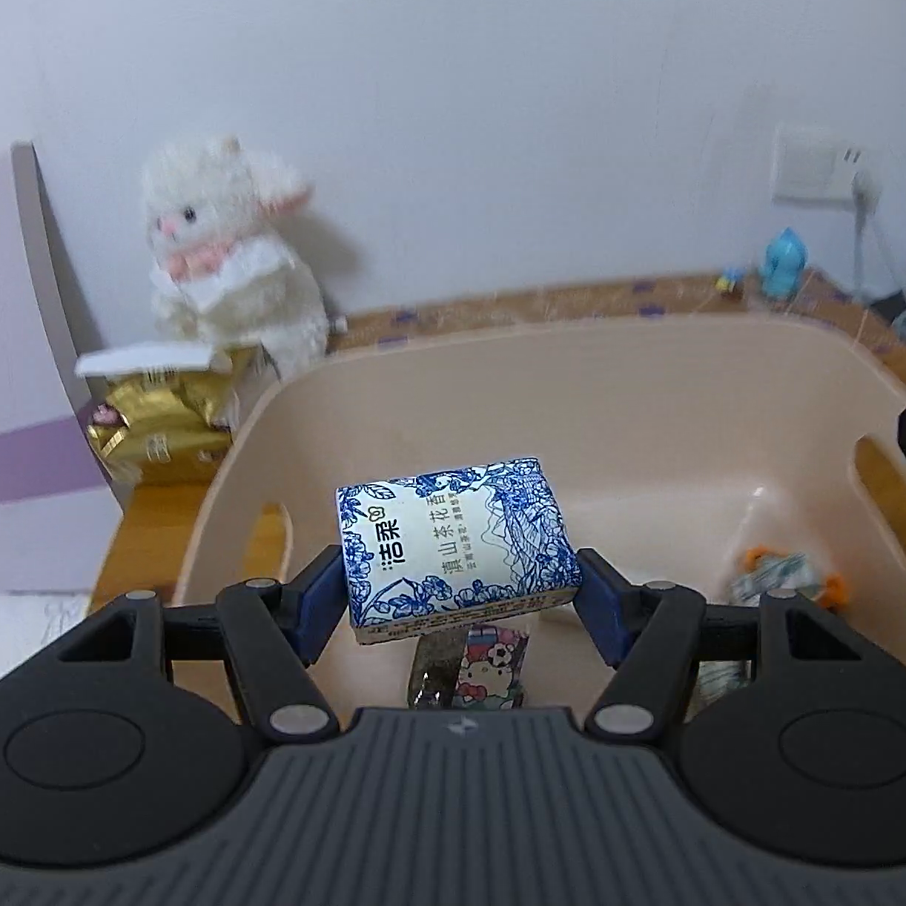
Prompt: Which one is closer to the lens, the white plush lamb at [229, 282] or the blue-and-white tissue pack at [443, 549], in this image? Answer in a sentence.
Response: The closer one is the blue-and-white tissue pack.

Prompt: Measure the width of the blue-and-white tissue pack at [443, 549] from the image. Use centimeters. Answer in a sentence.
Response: I'd estimate 5.9 cm.

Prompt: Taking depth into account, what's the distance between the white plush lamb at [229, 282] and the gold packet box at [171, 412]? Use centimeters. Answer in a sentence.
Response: I get 10.9 cm.

